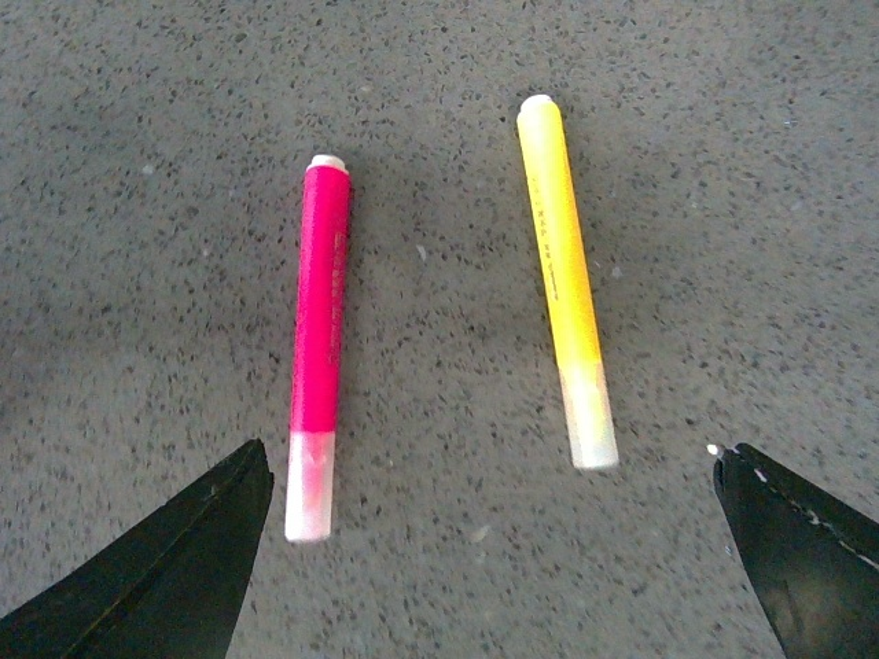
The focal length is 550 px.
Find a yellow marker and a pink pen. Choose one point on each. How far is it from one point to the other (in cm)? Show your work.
Yellow marker: at (541, 131), depth ≈ 18.8 cm
Pink pen: at (327, 181), depth ≈ 18.6 cm
Gap in the image plane ≈ 7.6 cm
Depth gap = 18.8 - 18.6 = 0.2 cm
Distance = sqrt(gap in the image plane^2 + depth gap^2) = sqrt(7.6^2 + 0.2^2) = 7.6 cm
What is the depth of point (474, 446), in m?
0.188
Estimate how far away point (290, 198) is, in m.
0.199
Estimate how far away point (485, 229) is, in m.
0.196
